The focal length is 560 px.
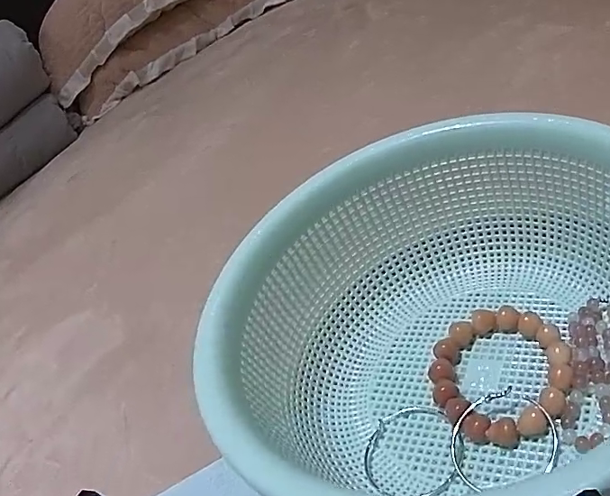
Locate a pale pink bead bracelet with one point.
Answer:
(608, 340)

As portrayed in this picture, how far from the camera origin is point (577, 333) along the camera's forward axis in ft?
0.731

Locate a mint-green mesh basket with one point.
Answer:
[248,295]

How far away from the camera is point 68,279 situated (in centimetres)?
53.2

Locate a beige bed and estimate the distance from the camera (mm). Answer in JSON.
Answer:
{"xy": [158, 160], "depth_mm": 688}

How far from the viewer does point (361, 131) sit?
18.97 inches

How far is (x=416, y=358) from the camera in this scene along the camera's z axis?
0.858 feet

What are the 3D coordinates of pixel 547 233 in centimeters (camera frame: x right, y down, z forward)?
(12.2, -1.1, 26.4)

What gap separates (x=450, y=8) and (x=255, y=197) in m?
0.420

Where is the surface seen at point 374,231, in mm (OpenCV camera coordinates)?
(36, -9, 289)

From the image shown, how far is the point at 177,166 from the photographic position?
630mm

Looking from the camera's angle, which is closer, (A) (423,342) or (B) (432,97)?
(A) (423,342)

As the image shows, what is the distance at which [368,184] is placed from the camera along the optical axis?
28.0 cm

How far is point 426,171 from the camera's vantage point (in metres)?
0.278

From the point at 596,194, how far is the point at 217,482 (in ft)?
0.738

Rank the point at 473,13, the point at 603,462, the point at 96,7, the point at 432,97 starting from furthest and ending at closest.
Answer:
the point at 96,7 → the point at 473,13 → the point at 432,97 → the point at 603,462

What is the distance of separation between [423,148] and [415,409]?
128mm

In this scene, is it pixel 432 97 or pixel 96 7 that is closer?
pixel 432 97

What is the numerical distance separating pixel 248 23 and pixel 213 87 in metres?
0.436

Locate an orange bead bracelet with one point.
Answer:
[500,376]

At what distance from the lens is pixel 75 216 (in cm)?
68.2
